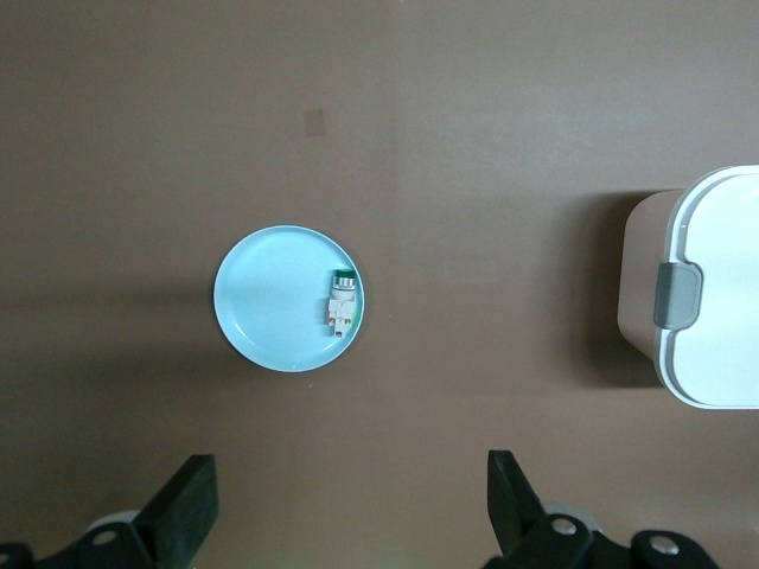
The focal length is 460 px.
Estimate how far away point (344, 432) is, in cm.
61.8
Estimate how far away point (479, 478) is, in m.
0.633
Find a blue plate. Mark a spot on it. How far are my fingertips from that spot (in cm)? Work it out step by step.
Where the fingertips would meet: at (354, 463), depth ≈ 16.4 cm
Blue plate: at (273, 285), depth ≈ 57.9 cm
Forward = object depth - fingertip depth = 57.9 - 16.4 = 41.5 cm
Right of the fingertips ≈ -12.8 cm
Down from the fingertips ≈ -6.8 cm
Distance = √(forward² + right² + down²) = √(41.5² + (-12.8)² + (-6.8)²) = 44.0 cm
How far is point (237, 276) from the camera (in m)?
0.575
